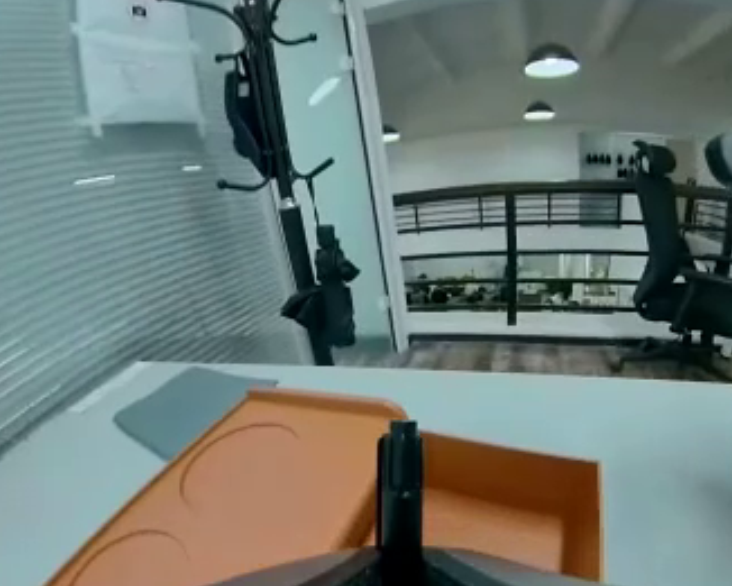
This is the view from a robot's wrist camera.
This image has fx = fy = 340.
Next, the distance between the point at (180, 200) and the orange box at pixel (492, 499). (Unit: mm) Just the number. 929
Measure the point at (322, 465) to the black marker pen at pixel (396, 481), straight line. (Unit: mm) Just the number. 108
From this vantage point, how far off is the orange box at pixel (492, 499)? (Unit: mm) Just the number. 193
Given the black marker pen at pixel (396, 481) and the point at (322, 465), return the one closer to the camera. black marker pen at pixel (396, 481)
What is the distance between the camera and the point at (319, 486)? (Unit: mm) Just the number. 165
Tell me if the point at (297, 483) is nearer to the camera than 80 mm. nope
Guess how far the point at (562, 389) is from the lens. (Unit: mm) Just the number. 315
